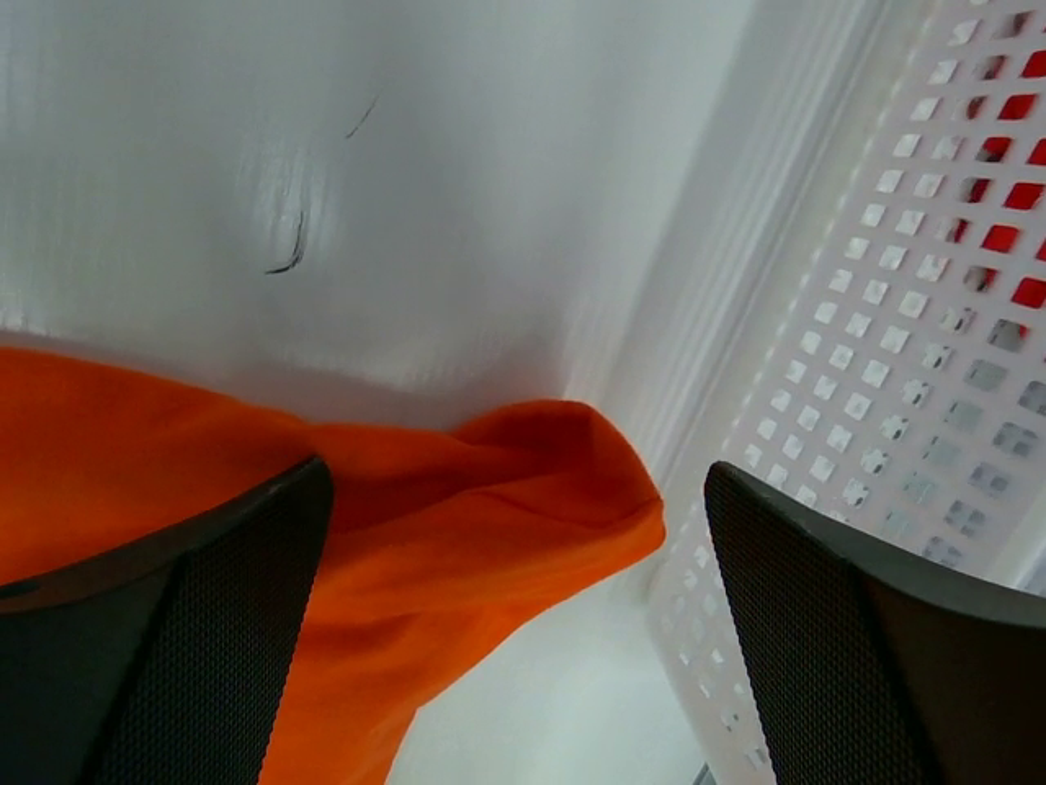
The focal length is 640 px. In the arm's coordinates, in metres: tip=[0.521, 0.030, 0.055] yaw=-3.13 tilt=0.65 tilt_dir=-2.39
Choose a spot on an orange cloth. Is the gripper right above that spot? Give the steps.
Orange cloth: at (474, 527)
Spot straight below the gripper: (470, 424)
Offset right in the picture ~ -0.008 m
Offset up in the picture ~ -0.018 m
Picture right, in the arm's axes = (cos(yaw), sin(yaw)) = (cos(-3.13), sin(-3.13)) = (-1.000, -0.012)
Picture up, in the arm's axes = (-sin(yaw), cos(yaw)) = (0.012, -1.000)
Move = offset right * picture right + offset up * picture up = -0.008 * (-1.000, -0.012) + (-0.018) * (0.012, -1.000) = (0.008, 0.018) m
New position = tip + move = (0.521, 0.030) + (0.008, 0.018) = (0.529, 0.048) m
Length of the move = sqrt(0.008**2 + 0.018**2) = 0.01970 m
Lined up (within 0.02 m)? 0.01970 < 0.02, so yes
